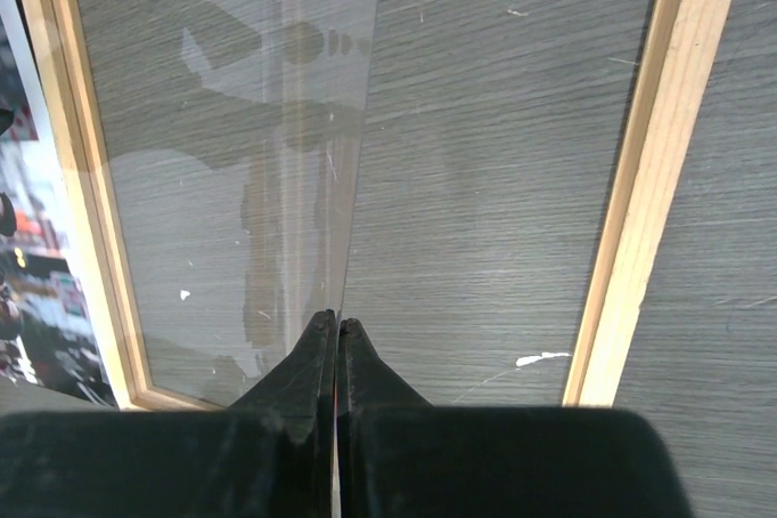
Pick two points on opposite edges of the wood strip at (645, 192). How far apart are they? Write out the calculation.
Real span ~ 2.3 cm
Endpoints: (615, 184), (671, 200)
Span in pixels = sqrt((671 - 615)**2 + (200 - 184)**2) = 58 px
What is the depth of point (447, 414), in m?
0.03
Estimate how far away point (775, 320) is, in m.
0.21
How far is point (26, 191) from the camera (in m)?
0.36
